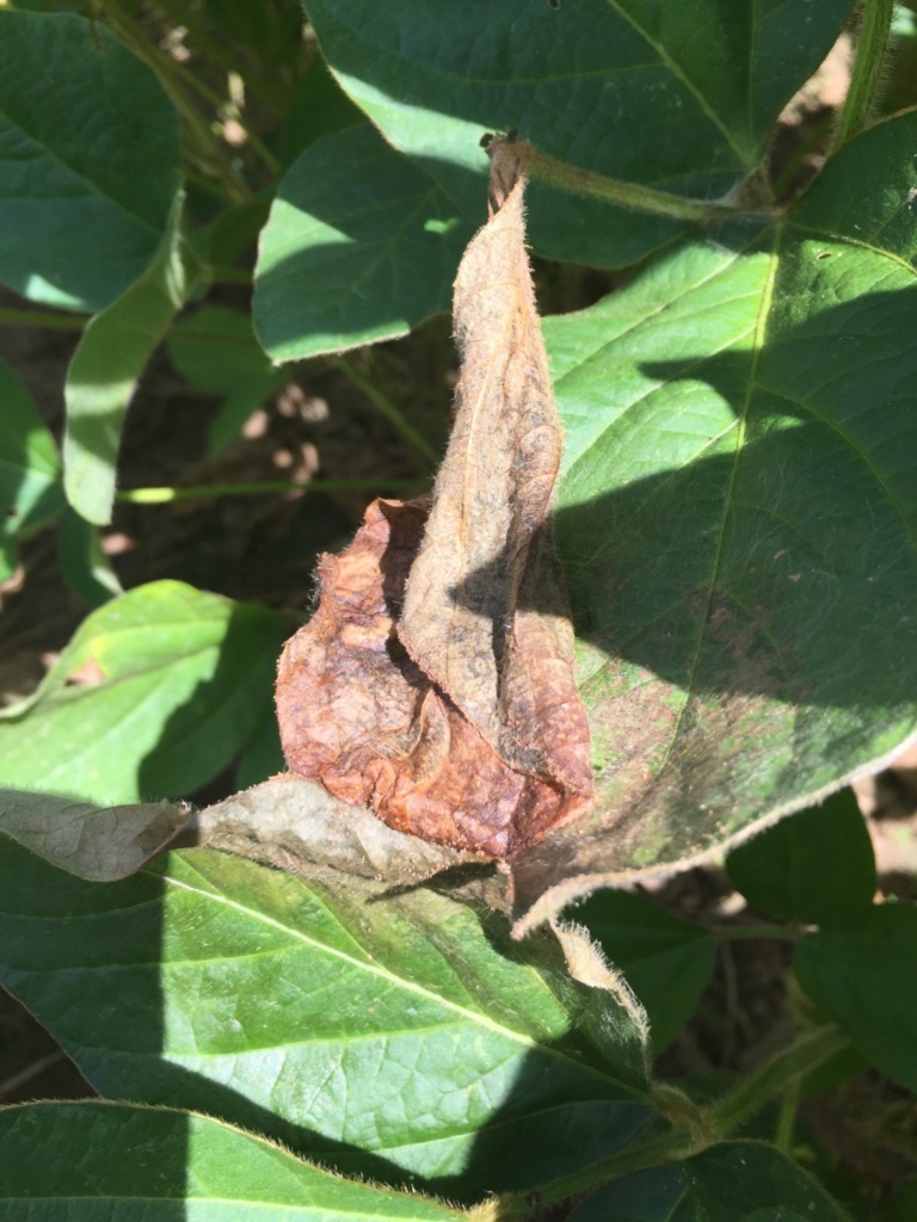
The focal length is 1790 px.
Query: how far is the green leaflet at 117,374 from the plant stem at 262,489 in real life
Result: Going straight from the plant stem at 262,489 to the green leaflet at 117,374 covers 73 mm.
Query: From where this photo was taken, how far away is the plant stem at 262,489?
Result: From where the picture was taken, the plant stem at 262,489 is about 351 mm away.
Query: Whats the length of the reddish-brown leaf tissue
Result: The longest measurement of the reddish-brown leaf tissue is around 82 mm.
